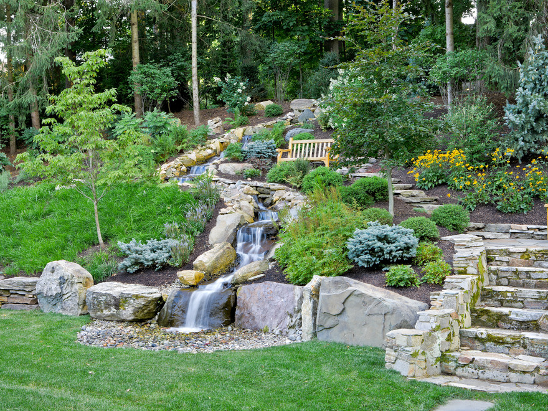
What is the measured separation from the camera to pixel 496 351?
4.78 meters

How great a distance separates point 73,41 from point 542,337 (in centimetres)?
1663

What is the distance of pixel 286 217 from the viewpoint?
8.37m

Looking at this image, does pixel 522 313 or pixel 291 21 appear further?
pixel 291 21

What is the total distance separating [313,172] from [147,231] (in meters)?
3.64

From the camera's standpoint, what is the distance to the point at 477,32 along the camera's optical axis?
13197 mm

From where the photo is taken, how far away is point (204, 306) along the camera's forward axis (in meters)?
6.84

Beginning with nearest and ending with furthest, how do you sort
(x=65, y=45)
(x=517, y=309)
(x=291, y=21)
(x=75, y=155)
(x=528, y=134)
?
1. (x=517, y=309)
2. (x=75, y=155)
3. (x=528, y=134)
4. (x=65, y=45)
5. (x=291, y=21)

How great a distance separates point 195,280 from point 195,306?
2.00 feet

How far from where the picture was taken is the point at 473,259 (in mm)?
5788

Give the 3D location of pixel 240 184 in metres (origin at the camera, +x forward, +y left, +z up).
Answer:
(10.71, 0.79, 0.51)

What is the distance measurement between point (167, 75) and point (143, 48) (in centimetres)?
307

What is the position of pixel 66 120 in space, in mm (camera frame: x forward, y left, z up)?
(8190, 3719, 1527)

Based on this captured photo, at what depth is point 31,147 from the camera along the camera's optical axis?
1635 centimetres

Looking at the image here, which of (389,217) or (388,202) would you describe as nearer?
(389,217)

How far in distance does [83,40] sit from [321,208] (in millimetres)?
15329

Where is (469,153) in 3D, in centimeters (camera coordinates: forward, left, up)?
(1027, -450, 120)

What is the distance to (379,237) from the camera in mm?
6440

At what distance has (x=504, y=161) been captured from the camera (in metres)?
9.53

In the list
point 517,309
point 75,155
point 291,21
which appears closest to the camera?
point 517,309

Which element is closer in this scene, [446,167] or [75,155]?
[75,155]

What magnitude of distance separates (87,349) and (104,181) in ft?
12.7

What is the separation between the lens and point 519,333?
4.79m
